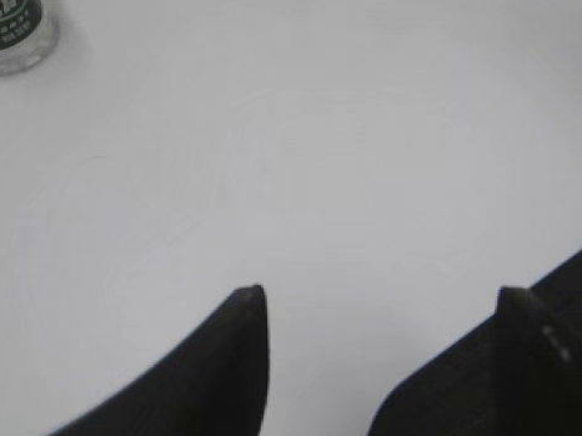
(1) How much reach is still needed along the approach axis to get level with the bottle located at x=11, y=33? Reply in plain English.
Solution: The approach-axis offset between the TCP and the bottle located at x=11, y=33 is 277 millimetres.
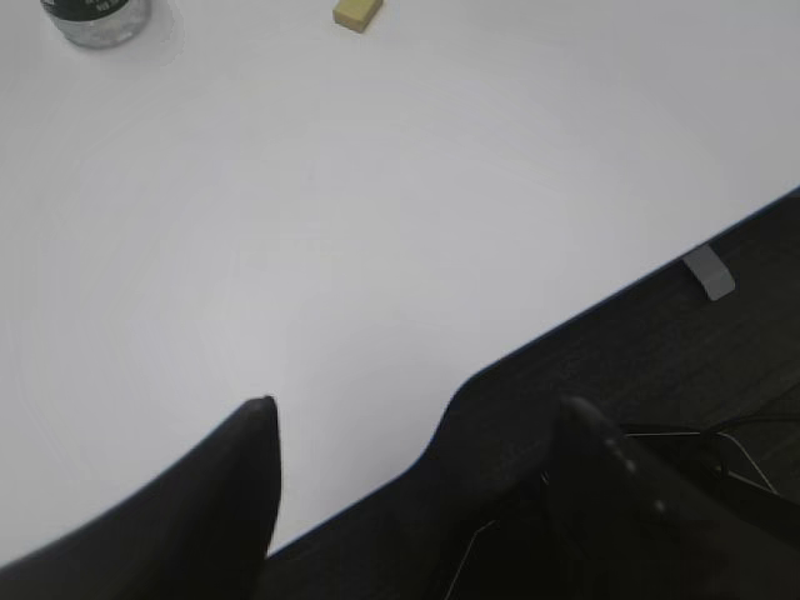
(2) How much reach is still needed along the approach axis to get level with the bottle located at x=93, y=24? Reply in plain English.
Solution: The approach-axis offset between the TCP and the bottle located at x=93, y=24 is 305 millimetres.
